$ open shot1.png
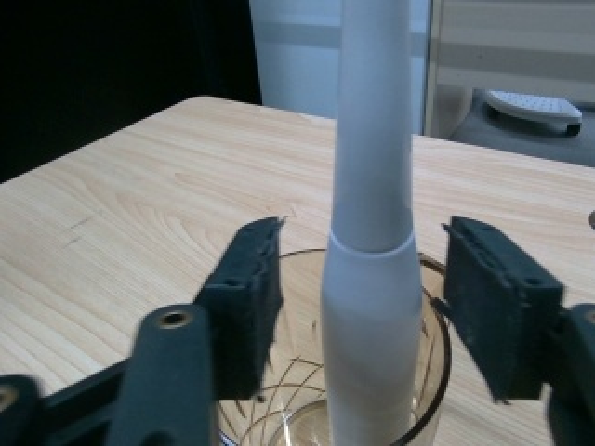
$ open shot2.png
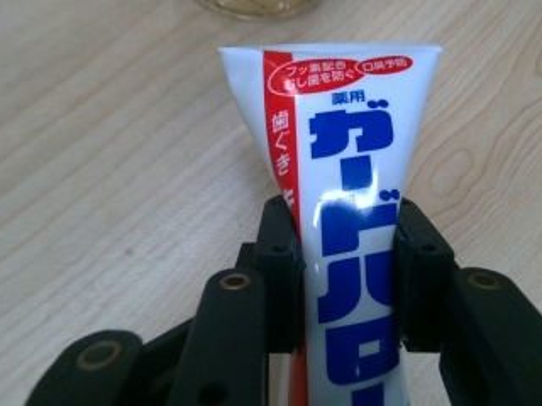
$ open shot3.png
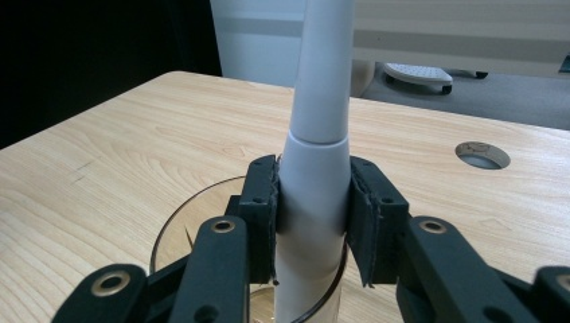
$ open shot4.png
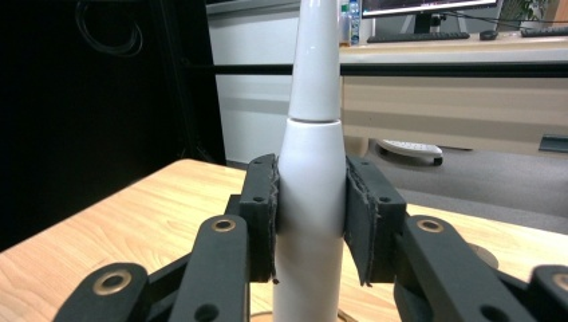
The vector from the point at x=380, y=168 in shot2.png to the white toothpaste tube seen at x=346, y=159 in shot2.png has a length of 8 mm.
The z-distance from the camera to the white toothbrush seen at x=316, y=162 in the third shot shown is 82 mm.
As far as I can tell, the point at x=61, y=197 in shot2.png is 137 mm from the camera.
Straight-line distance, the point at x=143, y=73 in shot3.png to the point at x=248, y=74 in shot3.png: 527 mm.
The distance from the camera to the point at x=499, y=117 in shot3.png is 1373 mm.
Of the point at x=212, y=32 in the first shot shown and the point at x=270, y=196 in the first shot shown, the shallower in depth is the point at x=270, y=196 in the first shot shown.
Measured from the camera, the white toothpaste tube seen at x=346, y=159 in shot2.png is 80 mm away.
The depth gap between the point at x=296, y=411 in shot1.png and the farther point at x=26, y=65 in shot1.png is 899 mm.
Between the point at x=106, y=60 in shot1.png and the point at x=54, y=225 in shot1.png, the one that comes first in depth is the point at x=54, y=225 in shot1.png.
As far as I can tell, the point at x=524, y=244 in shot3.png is 217 mm from the camera.
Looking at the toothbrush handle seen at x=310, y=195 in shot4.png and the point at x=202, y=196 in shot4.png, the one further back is the point at x=202, y=196 in shot4.png.
